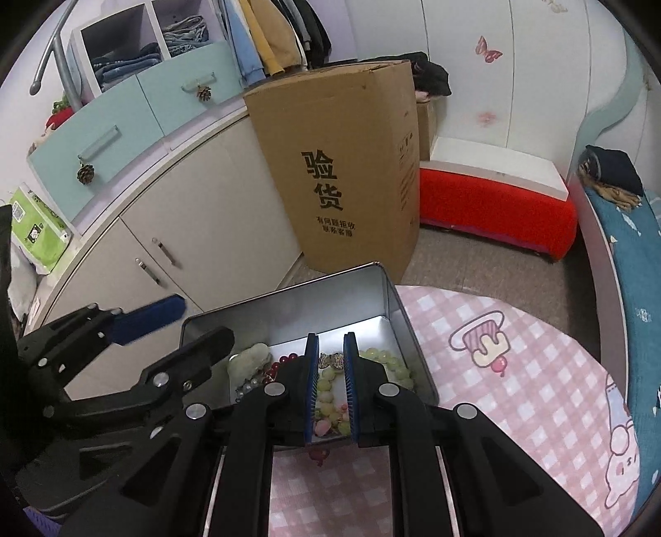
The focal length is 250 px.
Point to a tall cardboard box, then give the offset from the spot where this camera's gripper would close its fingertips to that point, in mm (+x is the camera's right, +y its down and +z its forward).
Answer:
(347, 165), offset (44, -355, 553)

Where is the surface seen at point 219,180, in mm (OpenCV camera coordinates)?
(-342, -294, 690)

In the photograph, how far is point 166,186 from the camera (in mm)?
541

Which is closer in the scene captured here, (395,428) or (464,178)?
(395,428)

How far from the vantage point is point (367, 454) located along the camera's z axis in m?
0.14

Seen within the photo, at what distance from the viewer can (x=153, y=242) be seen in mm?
553

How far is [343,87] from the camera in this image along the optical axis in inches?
18.84

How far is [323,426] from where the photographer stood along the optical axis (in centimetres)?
15.4

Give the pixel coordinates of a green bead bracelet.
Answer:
(384, 363)

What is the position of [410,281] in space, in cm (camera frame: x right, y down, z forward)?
(34.4, 2.2, 107.9)

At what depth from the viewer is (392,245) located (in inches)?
34.04

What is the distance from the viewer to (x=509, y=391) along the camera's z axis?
0.14 m

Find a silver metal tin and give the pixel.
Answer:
[393, 297]

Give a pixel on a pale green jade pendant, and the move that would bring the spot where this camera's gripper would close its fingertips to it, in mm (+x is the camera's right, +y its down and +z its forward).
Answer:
(250, 357), offset (-66, 28, 62)

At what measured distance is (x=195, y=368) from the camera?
0.10m

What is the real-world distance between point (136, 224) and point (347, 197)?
0.62m

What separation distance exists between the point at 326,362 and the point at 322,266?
0.99 metres

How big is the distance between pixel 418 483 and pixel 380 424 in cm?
2.8

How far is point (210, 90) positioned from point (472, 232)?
3.946 ft

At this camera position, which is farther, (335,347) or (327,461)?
(335,347)

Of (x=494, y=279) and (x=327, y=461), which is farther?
(x=494, y=279)
